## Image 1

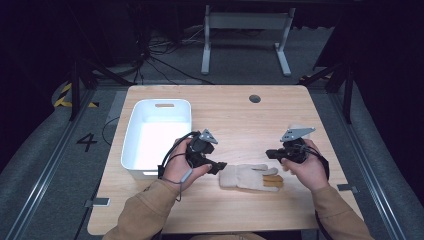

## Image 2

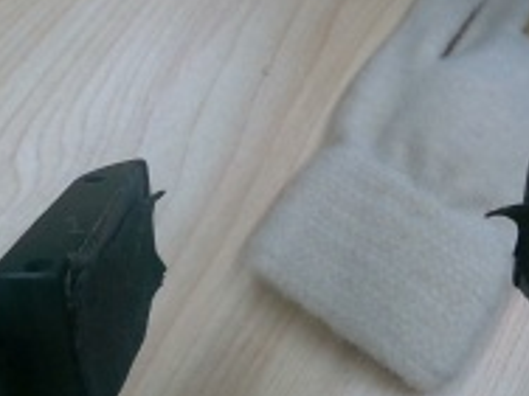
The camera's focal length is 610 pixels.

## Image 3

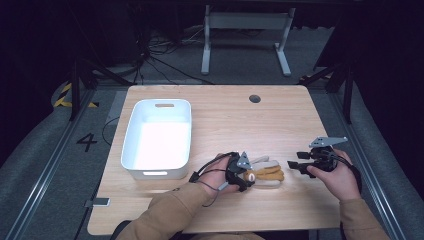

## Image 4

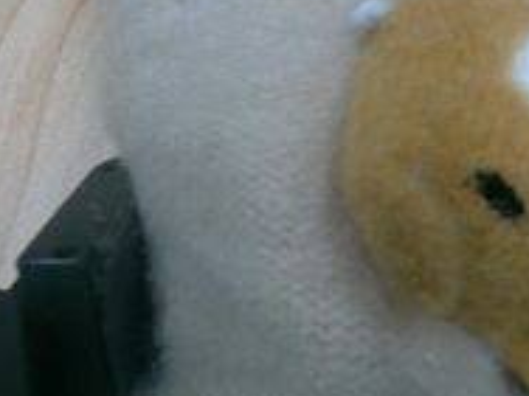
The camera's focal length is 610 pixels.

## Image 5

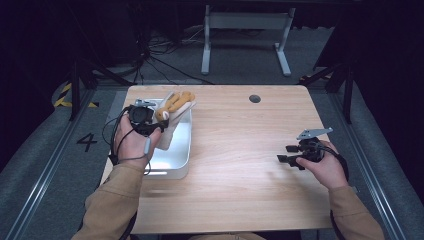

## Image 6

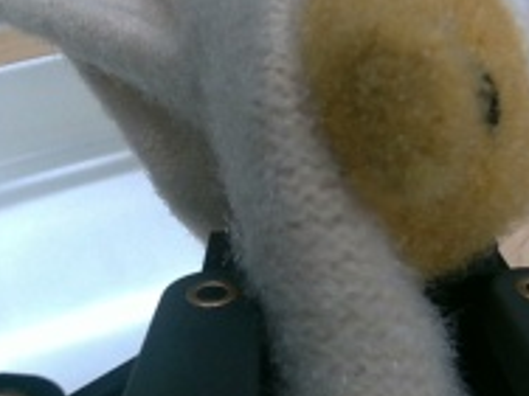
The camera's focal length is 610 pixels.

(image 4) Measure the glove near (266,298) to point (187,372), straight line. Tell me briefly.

Straight-line distance, the glove near (266,298) to point (187,372): 17 mm.

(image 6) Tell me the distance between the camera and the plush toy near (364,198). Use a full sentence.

The picture puts the plush toy near (364,198) at a depth of 75 mm.

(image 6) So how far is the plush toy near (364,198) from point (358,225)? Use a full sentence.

As the crow flies, the plush toy near (364,198) to point (358,225) is 4 mm.

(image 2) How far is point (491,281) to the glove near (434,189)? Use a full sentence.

distance from point (491,281) to the glove near (434,189) is roughly 34 mm

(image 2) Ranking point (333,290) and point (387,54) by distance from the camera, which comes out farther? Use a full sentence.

Checking point (333,290) against point (387,54), the farther from the camera turns out to be point (387,54).

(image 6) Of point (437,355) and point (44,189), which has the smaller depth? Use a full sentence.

Between point (437,355) and point (44,189), the one closer to the camera is point (437,355).

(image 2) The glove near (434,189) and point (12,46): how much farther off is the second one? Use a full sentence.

The extra depth of point (12,46) over the glove near (434,189) is 33 mm.

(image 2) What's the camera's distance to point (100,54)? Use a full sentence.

The z-distance from the camera to point (100,54) is 227 mm.

